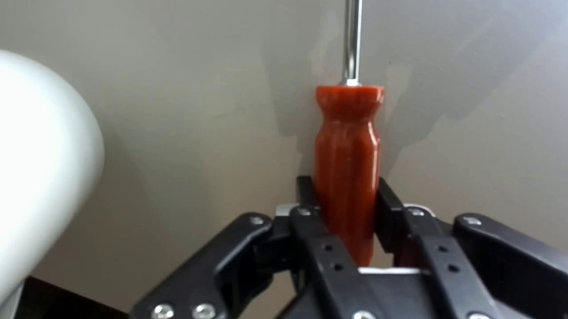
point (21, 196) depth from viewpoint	8.4 centimeters
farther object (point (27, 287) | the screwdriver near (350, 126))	point (27, 287)
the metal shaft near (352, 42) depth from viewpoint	14.7 centimeters
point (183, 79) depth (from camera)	15.0 centimeters
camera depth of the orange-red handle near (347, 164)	14.0 centimeters
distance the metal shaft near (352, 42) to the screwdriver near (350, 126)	4.0 centimeters
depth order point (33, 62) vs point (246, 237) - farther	point (33, 62)
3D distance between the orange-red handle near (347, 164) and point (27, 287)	18.2 centimeters
